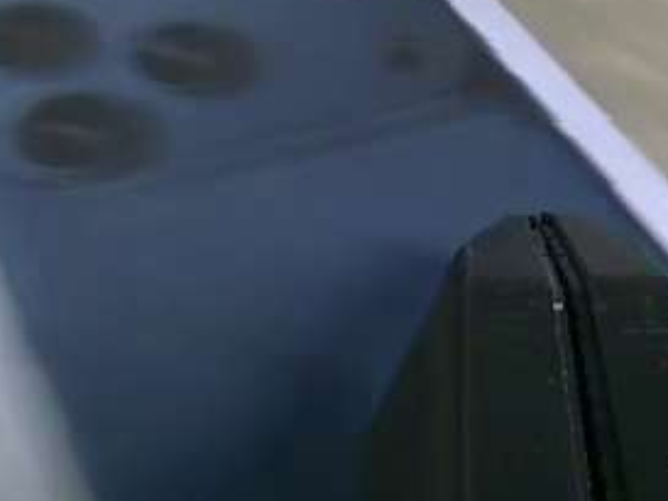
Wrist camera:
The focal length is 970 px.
Question: The surface at column 45, row 91 and the surface at column 45, row 382: which of them is farther from the lens?
(A) the surface at column 45, row 91 (B) the surface at column 45, row 382
Answer: A

Question: I want to know how far the surface at column 8, row 465 is from the surface at column 45, row 91.
(A) 51 millimetres (B) 25 millimetres (C) 12 millimetres (D) 6 millimetres
Answer: A

Question: camera to the surface at column 25, row 103 distance pls
(A) 59 millimetres (B) 122 millimetres
Answer: B

Question: From the viewpoint of this shot, is the surface at column 62, row 160 under 63 millimetres away?
(A) Yes (B) No
Answer: B

Question: depth from camera for the surface at column 160, row 150
(A) 121 millimetres (B) 55 millimetres (C) 583 millimetres (D) 266 millimetres
Answer: A

Question: The surface at column 524, row 382 is how far from the camera?
(A) 31 millimetres (B) 65 millimetres
Answer: B

